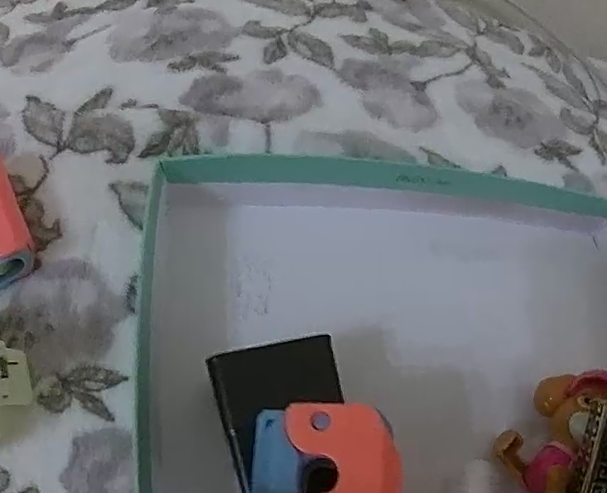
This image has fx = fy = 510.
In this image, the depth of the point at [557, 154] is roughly 29 centimetres.
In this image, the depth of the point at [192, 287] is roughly 20 centimetres.
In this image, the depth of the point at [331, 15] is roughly 32 centimetres.
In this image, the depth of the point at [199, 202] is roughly 21 centimetres.
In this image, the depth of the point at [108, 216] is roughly 21 centimetres.
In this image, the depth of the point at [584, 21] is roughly 38 centimetres.
